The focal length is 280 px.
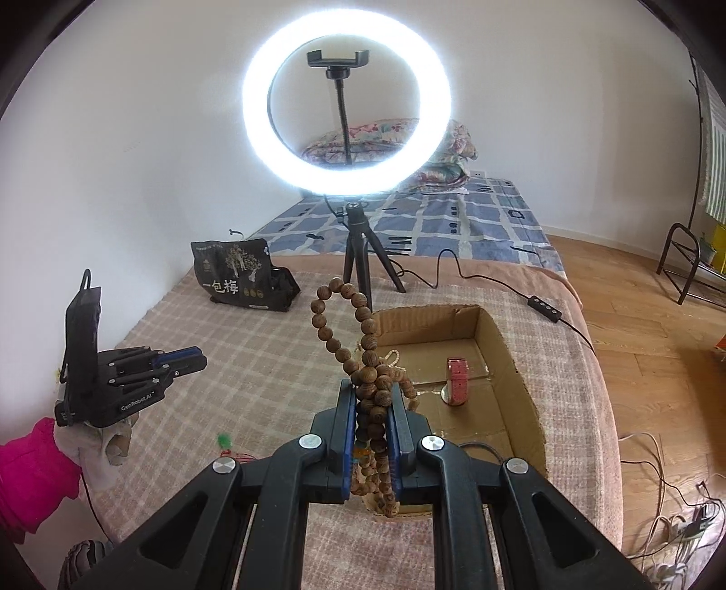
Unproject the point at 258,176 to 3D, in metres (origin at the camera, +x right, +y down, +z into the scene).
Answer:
(-0.407, -0.535, 0.927)

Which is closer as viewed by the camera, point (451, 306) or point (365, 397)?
point (365, 397)

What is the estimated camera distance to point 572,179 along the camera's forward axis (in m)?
1.131

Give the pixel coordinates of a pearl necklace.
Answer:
(390, 356)

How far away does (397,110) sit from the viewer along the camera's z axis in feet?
4.004

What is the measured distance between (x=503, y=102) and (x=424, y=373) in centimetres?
151.8

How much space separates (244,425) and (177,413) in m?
0.132

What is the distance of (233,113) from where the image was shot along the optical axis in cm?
70.9

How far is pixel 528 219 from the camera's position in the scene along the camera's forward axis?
81.2cm

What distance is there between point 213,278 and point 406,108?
1.354 m

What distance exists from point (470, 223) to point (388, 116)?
3.159 ft

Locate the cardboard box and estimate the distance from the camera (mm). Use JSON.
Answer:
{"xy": [508, 359], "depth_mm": 289}

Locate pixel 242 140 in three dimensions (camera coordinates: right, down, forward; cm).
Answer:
(-44.2, -63.1, 79.4)

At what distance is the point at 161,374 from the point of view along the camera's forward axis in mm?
209

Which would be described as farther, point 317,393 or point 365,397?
point 317,393

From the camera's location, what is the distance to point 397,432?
8.4 cm

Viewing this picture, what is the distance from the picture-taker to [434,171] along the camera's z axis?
3.308ft

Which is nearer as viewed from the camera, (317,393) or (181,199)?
(317,393)

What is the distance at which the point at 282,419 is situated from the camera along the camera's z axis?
33.2 centimetres
